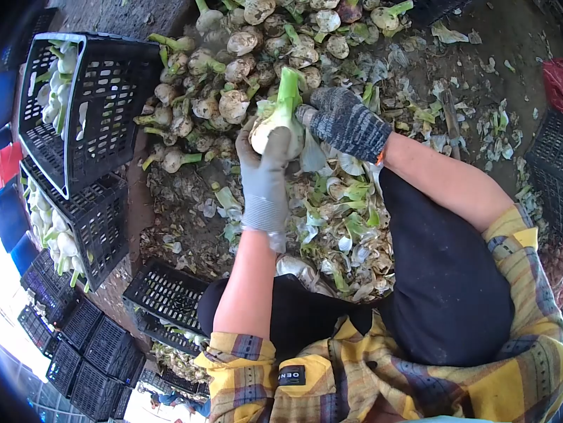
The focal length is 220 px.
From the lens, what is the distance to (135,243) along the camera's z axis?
665mm

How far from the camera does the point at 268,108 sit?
0.257 metres

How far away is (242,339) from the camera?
0.770 feet

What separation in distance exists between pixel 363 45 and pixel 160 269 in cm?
97.4

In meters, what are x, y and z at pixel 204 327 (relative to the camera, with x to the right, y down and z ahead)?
(-0.132, 0.192, 0.308)

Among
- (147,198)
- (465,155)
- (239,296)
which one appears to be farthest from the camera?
(147,198)

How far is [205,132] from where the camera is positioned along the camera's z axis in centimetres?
45.1

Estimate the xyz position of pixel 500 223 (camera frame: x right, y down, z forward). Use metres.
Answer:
(0.229, 0.014, 0.140)

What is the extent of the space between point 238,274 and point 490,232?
30.1 centimetres

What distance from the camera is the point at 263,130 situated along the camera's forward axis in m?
0.248

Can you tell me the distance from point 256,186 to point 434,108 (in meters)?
0.469

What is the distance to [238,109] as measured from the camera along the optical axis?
366 millimetres

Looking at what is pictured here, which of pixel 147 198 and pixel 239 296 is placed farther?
pixel 147 198

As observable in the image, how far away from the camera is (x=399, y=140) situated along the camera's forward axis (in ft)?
0.652

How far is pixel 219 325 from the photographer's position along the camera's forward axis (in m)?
0.255

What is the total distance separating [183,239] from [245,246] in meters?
0.537

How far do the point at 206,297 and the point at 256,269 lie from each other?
0.454 feet

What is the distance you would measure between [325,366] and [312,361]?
0.017m

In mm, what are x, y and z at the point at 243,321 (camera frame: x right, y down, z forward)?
(-51, 138, 248)

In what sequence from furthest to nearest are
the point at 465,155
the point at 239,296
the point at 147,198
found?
the point at 147,198
the point at 465,155
the point at 239,296

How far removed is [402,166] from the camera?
8.19 inches
